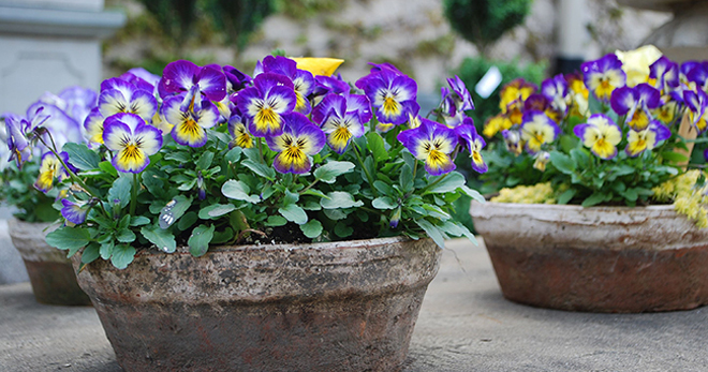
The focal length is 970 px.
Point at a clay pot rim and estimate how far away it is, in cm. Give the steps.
Location: (285, 246)
Edges: (135, 254), (425, 239)
Size in the image = √((425 - 135)² + (254 - 239)²) = 290 px
Physical size ≈ 25.0 cm
Distance from the camera = focal length × physical size / size in the image = 970 × 25.0 / 290 = 83.6 cm
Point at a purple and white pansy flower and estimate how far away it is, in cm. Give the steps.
Location: (193, 78)
Edges: (162, 77), (225, 84)
Size in the image = √((225 - 162)² + (84 - 77)²) = 63 px
Physical size ≈ 5.5 cm
Distance from the camera = focal length × physical size / size in the image = 970 × 5.5 / 63 = 84.7 cm
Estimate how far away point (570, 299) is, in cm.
110.8
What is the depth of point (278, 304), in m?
0.827
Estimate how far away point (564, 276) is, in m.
1.099
